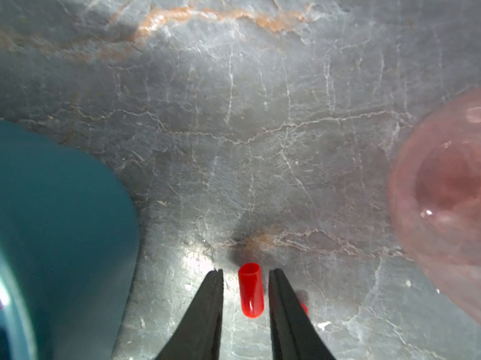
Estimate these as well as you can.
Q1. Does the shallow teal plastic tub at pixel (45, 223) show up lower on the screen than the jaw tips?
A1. no

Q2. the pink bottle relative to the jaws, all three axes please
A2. right 10.1 centimeters, then up 4.0 centimeters, then forward 2.1 centimeters

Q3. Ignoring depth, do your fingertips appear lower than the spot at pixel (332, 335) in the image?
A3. no

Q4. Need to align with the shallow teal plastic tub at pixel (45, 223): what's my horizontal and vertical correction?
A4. left 5.3 centimeters, then up 5.1 centimeters

